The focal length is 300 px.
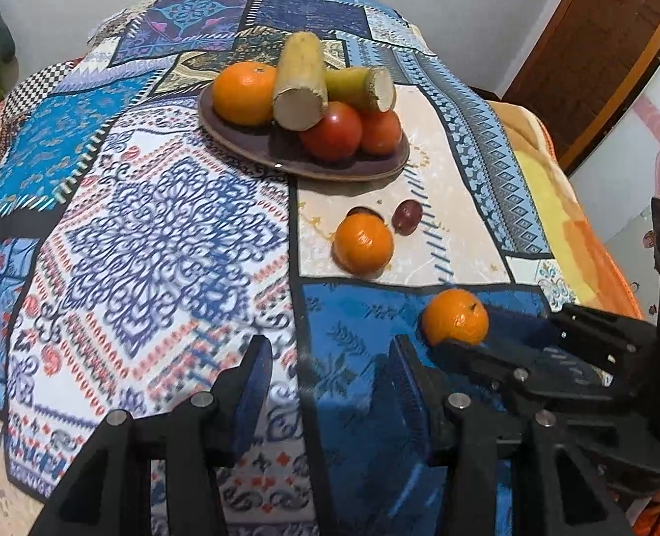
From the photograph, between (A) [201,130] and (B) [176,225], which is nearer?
(B) [176,225]

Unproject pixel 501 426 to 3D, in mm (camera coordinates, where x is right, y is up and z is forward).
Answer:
(46, -43, 63)

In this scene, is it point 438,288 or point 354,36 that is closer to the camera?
point 438,288

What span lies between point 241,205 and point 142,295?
0.083 m

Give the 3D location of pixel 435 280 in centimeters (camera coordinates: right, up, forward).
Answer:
(7.0, -0.8, 19.2)

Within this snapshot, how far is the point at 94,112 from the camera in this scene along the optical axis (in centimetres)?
22.2

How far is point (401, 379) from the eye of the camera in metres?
0.096

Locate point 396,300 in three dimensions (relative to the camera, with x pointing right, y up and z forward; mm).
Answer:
(39, -19, 173)

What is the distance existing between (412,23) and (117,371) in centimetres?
183.5

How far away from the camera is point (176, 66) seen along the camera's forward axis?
0.943 ft

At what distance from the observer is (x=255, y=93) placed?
194 mm

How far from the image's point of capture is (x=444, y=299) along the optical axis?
6.18 inches

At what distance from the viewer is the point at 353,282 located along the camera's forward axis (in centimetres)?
17.0

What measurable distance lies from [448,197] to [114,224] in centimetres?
25.7

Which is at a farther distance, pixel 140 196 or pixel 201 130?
pixel 201 130

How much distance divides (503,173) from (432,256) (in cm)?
16.3

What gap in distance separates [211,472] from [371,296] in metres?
0.129

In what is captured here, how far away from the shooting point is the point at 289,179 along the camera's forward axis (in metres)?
0.202

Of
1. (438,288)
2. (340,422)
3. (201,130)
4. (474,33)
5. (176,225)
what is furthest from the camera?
(474,33)

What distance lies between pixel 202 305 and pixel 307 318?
0.168 feet

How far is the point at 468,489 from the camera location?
0.045 meters

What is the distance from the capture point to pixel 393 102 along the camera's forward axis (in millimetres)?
213

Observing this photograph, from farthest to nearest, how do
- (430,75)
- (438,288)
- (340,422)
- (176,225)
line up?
(430,75)
(438,288)
(176,225)
(340,422)
